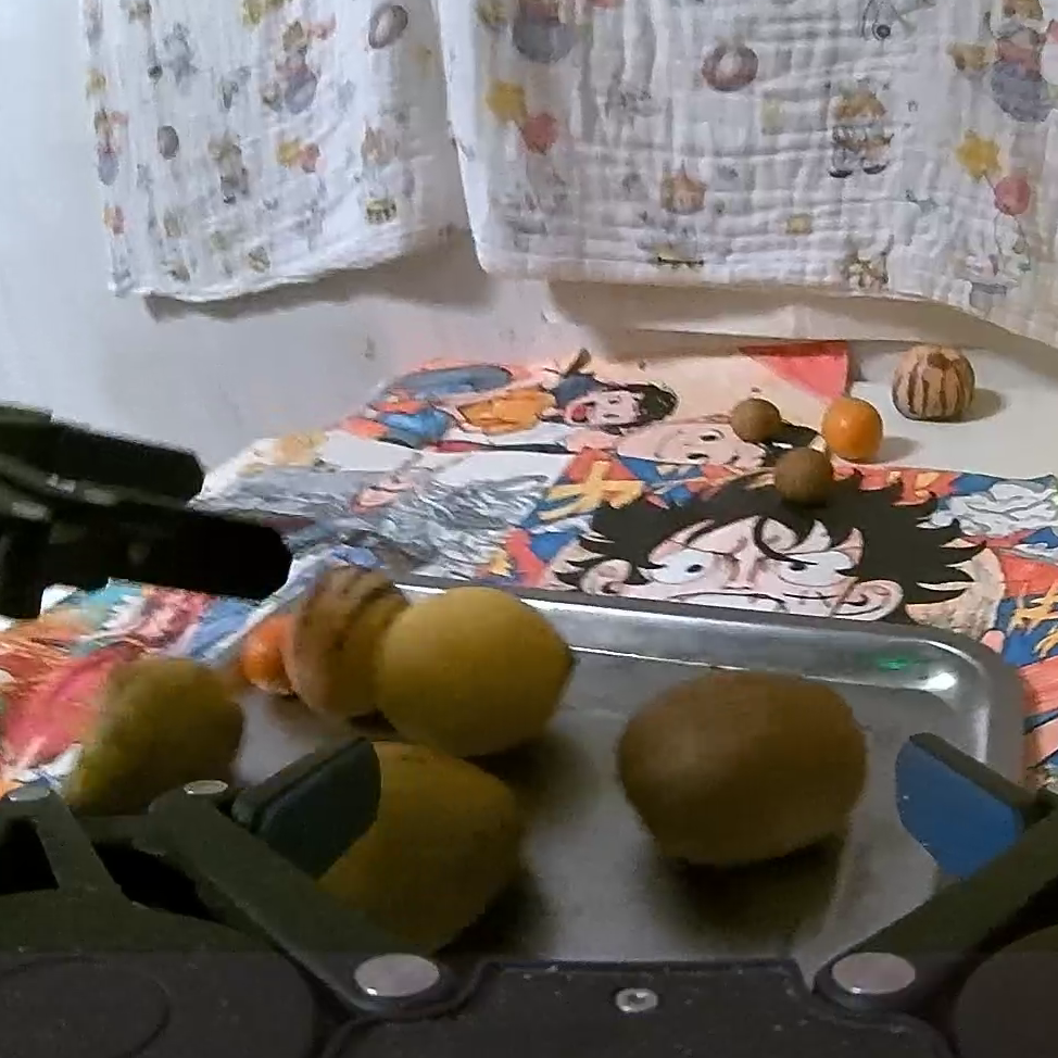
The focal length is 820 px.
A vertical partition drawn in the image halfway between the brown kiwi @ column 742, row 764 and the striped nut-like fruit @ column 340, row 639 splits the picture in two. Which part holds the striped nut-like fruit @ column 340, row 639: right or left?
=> Left
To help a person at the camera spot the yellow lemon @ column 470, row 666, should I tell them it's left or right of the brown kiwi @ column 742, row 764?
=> Left
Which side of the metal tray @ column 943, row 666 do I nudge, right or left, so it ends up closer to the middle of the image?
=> Right
